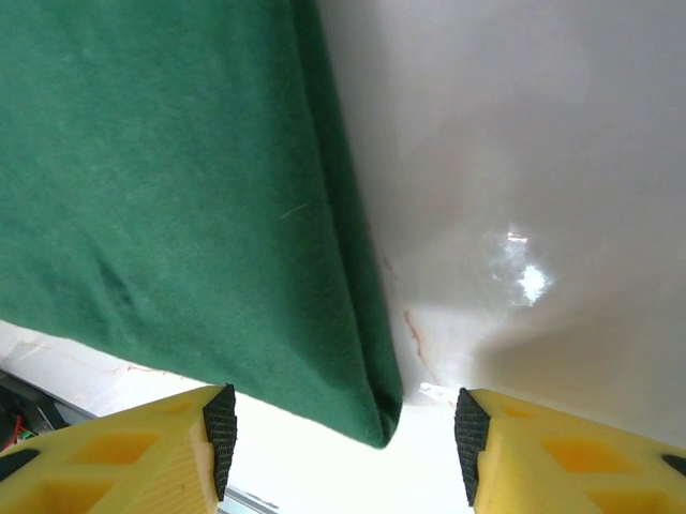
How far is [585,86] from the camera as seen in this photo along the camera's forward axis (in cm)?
6.2

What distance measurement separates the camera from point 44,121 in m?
0.125

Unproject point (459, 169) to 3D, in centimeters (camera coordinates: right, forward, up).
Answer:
(2.2, 7.8, 1.6)

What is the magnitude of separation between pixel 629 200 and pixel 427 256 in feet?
0.124

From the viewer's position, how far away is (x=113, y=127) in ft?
0.358

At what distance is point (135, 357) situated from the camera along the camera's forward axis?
0.163 m

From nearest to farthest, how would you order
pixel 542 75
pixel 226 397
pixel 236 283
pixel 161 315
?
pixel 542 75 < pixel 226 397 < pixel 236 283 < pixel 161 315

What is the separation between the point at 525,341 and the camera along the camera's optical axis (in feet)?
0.289

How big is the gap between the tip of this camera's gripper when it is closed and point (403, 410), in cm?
3.2

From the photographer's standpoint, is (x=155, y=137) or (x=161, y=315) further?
(x=161, y=315)

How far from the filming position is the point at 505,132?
2.79 inches

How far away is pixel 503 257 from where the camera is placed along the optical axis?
0.269 ft

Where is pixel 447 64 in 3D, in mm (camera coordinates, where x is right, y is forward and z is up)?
(18, 71, 32)

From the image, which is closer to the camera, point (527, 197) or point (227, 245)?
point (527, 197)

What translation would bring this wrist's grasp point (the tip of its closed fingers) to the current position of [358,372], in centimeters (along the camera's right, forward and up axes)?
(0.3, 1.2, 0.5)

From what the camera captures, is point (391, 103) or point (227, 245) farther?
point (227, 245)

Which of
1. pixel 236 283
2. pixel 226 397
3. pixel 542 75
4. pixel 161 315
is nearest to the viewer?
pixel 542 75

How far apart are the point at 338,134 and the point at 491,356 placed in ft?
0.194

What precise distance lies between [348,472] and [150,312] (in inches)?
3.58

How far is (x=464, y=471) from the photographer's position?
0.291ft

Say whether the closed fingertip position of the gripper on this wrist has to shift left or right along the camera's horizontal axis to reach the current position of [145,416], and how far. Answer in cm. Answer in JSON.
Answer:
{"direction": "left", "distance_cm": 3.6}

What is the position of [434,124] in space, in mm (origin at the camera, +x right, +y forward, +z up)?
(17, 77, 24)

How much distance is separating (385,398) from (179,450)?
6.1 cm

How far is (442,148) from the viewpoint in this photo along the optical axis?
7.8 centimetres

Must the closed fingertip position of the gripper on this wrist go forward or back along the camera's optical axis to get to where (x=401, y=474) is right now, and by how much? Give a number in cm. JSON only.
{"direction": "forward", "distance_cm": 4.1}

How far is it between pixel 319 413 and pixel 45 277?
14.5 centimetres

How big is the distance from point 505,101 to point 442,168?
0.016m
